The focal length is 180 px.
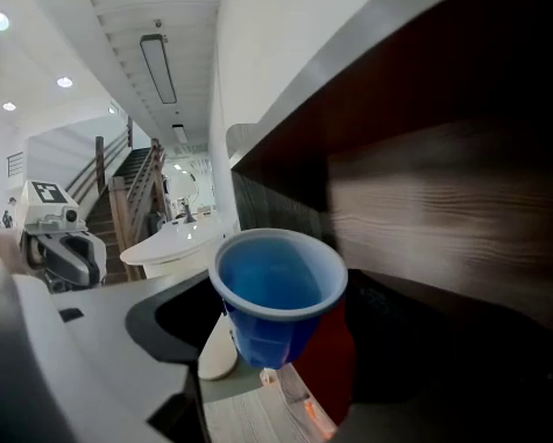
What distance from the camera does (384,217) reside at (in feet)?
0.577

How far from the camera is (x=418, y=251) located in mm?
145

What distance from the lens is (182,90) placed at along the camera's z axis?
209.9cm

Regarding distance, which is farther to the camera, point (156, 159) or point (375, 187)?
point (156, 159)

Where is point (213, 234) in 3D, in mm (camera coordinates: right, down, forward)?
(-305, 70, 842)

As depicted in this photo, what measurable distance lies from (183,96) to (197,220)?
243.4cm

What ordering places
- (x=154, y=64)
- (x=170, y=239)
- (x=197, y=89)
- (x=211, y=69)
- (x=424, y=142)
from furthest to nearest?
(x=197, y=89), (x=211, y=69), (x=154, y=64), (x=170, y=239), (x=424, y=142)

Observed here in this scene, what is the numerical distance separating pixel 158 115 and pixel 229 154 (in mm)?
3917

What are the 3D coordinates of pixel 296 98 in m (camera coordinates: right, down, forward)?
(0.007, -0.044, 0.053)

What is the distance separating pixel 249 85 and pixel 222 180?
56.50 inches

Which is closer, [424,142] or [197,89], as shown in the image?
[424,142]

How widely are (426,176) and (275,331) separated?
0.535ft

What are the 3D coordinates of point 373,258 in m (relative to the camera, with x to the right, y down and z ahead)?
(0.121, 0.050, 0.205)

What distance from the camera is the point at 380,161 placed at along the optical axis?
0.161 metres

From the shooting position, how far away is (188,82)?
1.924 metres

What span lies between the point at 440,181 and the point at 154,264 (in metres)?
0.826

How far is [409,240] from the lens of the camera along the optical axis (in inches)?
6.00

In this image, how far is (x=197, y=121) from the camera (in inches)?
131.98

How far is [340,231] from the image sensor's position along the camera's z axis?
25.4 centimetres

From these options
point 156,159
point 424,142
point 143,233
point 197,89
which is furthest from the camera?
point 156,159

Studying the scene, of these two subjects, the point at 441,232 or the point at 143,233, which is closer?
the point at 441,232

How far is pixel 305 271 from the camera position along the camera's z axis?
0.349 ft

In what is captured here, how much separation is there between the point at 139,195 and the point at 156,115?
1.658m
